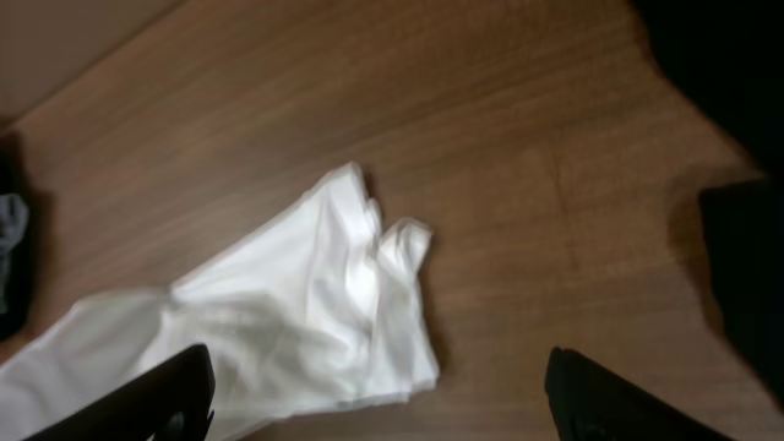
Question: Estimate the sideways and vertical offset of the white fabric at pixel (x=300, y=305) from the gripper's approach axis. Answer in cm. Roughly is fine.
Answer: left 8cm and down 14cm

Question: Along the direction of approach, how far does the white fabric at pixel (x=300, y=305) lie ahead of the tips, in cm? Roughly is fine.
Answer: 21cm

